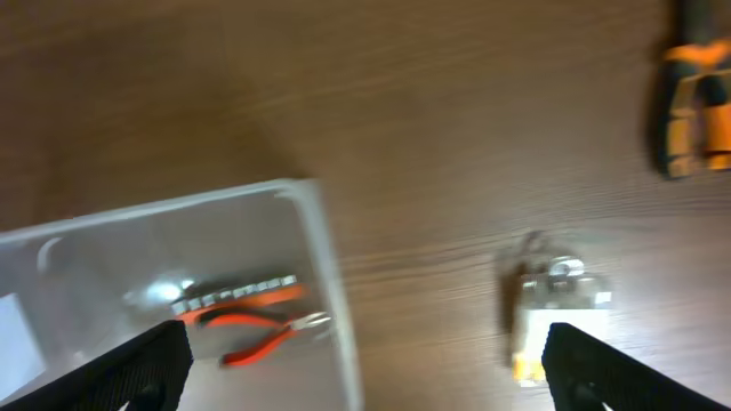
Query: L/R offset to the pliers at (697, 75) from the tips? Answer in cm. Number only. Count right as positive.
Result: +25.4
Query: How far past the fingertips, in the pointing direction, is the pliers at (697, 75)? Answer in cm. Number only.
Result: 22.6
